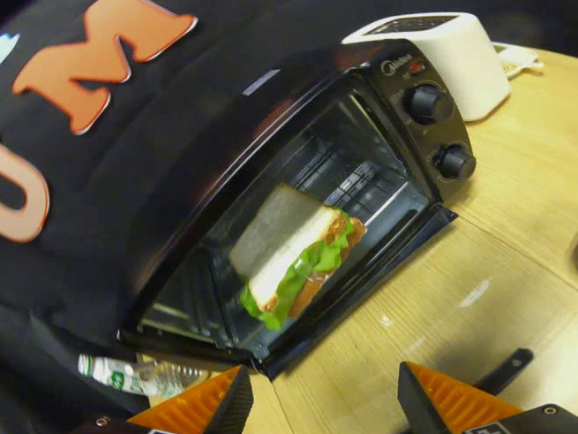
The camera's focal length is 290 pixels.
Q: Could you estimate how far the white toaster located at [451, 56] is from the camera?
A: Roughly 8.5 in.
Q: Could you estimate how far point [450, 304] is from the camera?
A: Roughly 8.4 in.
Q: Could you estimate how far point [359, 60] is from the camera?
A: Roughly 6.1 in.
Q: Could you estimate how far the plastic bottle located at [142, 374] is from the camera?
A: Roughly 11.3 in.
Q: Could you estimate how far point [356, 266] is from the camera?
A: Roughly 10.3 in.
